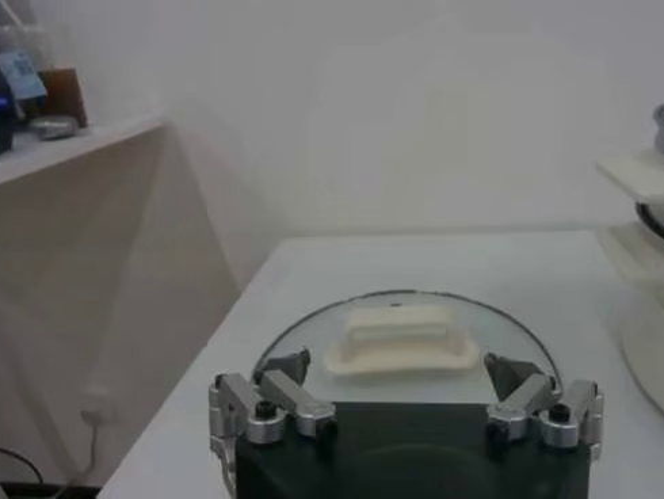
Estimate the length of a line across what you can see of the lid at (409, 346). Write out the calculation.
Actual size ~ 28.3 cm
Opposite edges: (271, 344), (545, 348)
Apparent size = sqrt((545 - 271)**2 + (348 - 344)**2) = 274 px
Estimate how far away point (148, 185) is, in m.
0.720
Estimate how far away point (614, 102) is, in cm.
58.8
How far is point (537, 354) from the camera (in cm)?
43.1
